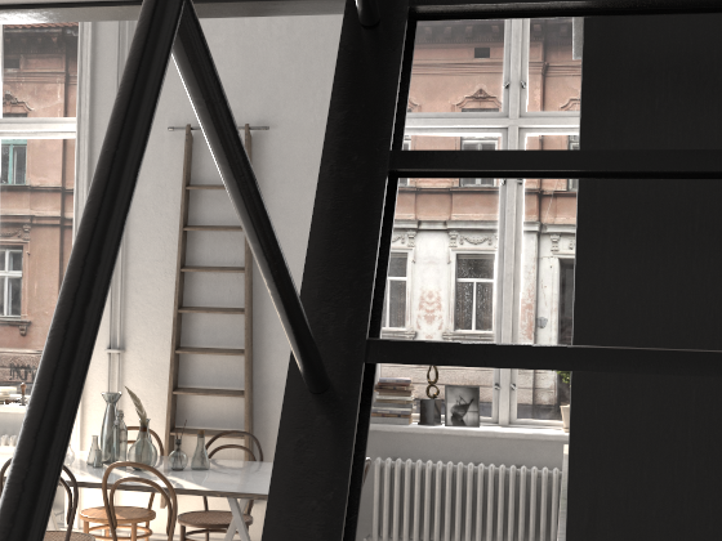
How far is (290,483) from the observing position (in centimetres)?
112

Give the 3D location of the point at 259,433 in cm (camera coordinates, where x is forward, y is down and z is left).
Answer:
(706, 102, 63)

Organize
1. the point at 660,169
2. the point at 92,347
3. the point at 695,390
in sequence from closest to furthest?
the point at 92,347 < the point at 660,169 < the point at 695,390

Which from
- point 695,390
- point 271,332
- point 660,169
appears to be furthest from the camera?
point 271,332

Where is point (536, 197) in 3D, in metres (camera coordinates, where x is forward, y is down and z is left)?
(7.32, -0.46, -1.11)

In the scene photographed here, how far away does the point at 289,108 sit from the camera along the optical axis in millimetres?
7112

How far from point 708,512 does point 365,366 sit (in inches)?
24.9

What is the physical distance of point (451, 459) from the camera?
7.11 meters

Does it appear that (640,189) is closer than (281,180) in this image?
Yes

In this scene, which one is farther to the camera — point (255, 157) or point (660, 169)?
point (255, 157)

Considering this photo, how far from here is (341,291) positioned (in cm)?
122

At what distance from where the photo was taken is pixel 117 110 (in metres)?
0.66

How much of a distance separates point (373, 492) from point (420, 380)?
79 centimetres

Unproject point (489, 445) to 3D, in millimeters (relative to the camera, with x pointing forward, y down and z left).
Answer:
(7069, 1081, -792)

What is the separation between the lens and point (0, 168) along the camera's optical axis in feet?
26.3

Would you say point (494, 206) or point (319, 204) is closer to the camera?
point (319, 204)

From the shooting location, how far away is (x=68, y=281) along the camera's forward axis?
1.95 ft

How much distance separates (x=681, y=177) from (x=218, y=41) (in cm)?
618

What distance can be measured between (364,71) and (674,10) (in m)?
0.39

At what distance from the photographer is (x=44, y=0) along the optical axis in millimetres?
3091

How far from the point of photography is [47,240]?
312 inches

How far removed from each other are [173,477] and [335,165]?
15.3 feet

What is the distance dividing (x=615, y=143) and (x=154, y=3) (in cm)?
106
